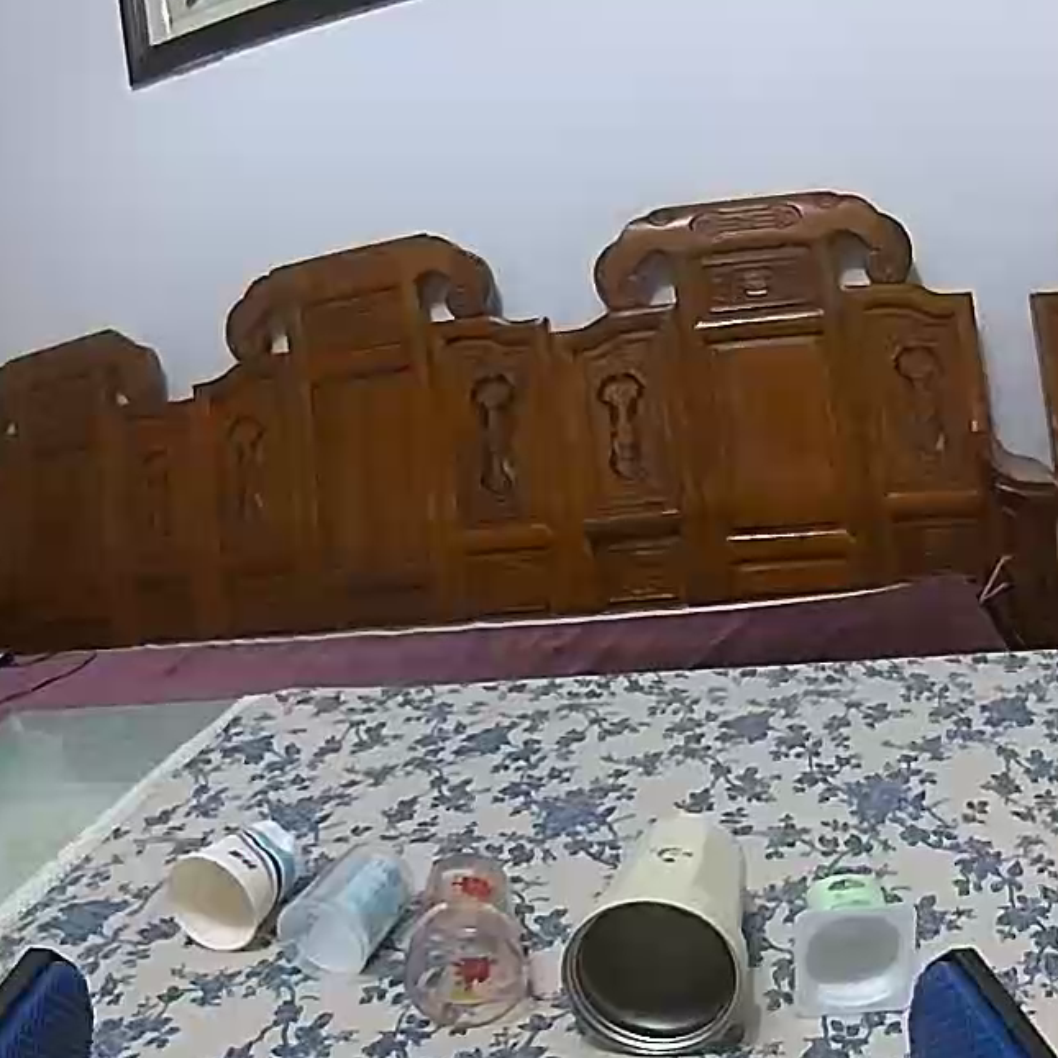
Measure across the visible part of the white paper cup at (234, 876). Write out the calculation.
Actual span ≈ 9.8 cm
Edges: (187, 936), (275, 825)
Apparent span = √((275 − 187)² + (936 − 825)²) = 142 px
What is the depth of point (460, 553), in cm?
172.4
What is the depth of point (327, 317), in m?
1.733
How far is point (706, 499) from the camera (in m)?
1.583
